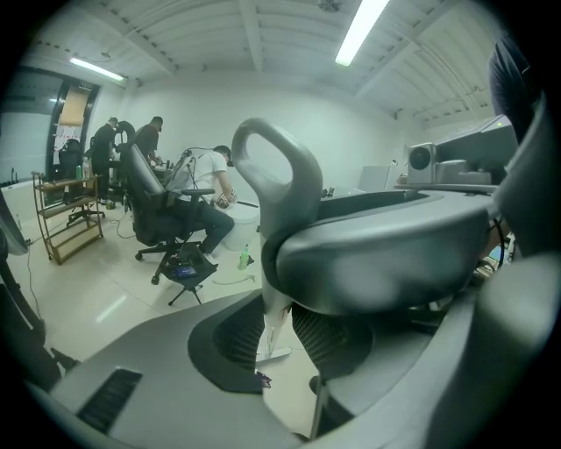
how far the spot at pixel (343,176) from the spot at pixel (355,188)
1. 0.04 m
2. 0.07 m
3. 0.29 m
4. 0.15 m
3. 0.29 m
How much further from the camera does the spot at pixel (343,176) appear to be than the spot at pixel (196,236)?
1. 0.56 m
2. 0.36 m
2. 0.36 m
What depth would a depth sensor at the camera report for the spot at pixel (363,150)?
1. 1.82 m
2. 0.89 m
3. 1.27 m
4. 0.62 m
1. 1.82 m
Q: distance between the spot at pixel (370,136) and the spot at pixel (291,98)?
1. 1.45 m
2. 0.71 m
1. 1.45 m
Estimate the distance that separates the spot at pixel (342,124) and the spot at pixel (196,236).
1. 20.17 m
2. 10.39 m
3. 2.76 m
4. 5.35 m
3. 2.76 m
